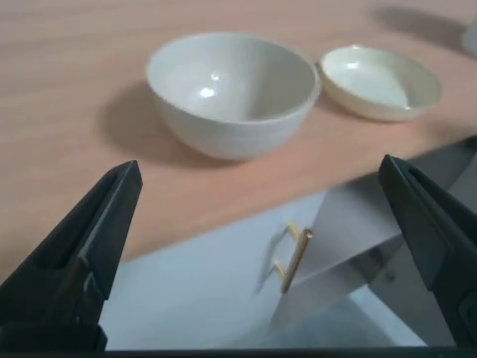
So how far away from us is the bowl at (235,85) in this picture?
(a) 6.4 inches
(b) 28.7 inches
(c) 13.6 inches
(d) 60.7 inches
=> c
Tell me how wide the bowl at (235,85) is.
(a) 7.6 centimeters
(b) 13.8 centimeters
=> b
